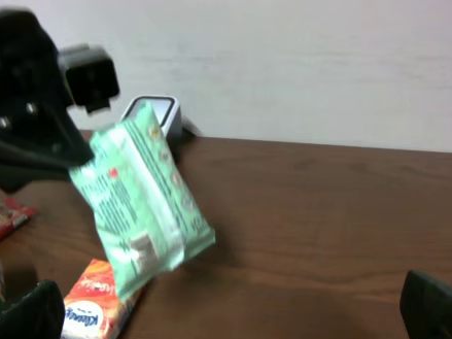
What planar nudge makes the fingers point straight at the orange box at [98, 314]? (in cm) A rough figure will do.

Left by 10 centimeters / down by 13 centimeters

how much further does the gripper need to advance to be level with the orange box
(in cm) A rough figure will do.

12 centimeters

